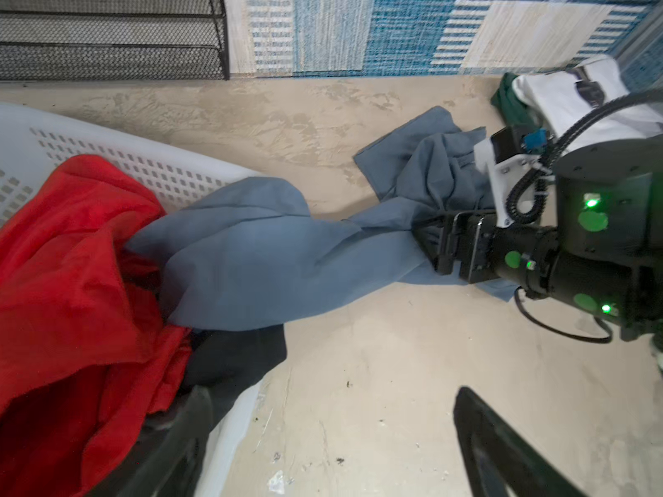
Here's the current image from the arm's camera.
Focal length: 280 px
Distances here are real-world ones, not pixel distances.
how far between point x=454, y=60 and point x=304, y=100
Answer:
Just about 12.6 inches.
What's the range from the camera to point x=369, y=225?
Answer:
Close to 12.2 inches.
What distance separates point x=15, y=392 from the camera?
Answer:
5.0 inches, roughly.
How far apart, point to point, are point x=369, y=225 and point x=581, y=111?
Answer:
I get 17.8 inches.
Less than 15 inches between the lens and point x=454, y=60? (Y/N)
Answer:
N.
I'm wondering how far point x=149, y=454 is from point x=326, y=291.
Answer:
My estimate is 7.0 inches.
